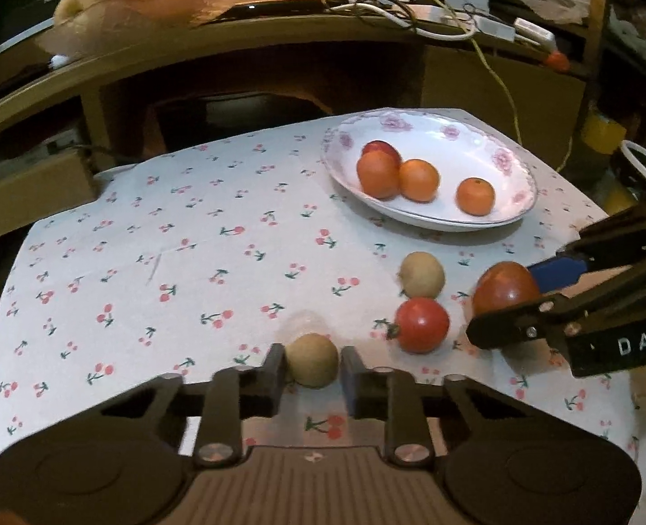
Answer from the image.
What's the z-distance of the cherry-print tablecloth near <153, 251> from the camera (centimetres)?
The depth is 21.9 cm.
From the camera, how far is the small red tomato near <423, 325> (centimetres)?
15.6 cm from the camera.
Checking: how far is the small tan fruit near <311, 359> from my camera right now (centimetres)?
It's about 14.4 cm away.
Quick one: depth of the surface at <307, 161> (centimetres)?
Roughly 30.1 cm.
